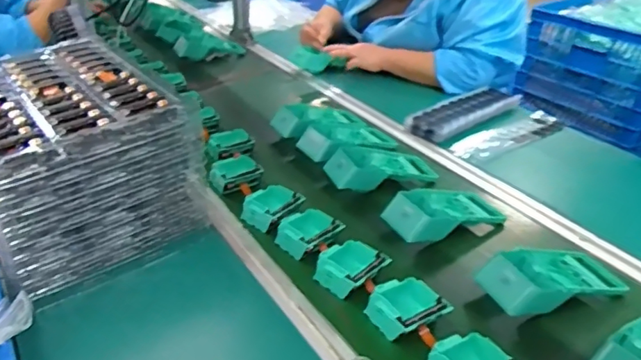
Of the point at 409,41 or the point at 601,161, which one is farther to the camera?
the point at 409,41

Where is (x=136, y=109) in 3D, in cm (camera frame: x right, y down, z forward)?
(-24.2, -9.1, 65.1)

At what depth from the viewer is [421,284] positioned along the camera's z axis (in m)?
0.652

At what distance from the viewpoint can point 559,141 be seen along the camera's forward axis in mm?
1123

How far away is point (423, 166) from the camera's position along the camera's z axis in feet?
3.158

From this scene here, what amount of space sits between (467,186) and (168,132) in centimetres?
56.9

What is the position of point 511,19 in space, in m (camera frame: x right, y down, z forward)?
(0.432, -0.366, 1.251)

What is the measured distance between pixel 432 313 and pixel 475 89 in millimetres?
761

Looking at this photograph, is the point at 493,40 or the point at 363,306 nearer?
the point at 363,306

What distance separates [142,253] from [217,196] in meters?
0.179

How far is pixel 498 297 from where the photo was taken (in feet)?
2.125

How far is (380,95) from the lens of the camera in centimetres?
139.3

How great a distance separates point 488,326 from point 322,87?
817 millimetres

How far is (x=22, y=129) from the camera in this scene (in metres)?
0.595

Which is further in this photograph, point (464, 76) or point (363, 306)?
point (464, 76)

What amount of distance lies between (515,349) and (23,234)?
23.72 inches

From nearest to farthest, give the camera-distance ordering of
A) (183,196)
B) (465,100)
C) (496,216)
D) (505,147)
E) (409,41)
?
(183,196), (496,216), (505,147), (465,100), (409,41)

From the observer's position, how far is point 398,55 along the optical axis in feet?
4.409

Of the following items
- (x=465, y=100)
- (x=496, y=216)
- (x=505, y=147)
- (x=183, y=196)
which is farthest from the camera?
(x=465, y=100)

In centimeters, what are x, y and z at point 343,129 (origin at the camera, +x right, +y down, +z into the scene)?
(4.3, -10.0, 104.9)

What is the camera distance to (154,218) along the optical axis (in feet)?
2.247

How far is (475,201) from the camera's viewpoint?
0.868m

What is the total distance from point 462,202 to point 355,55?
2.018ft
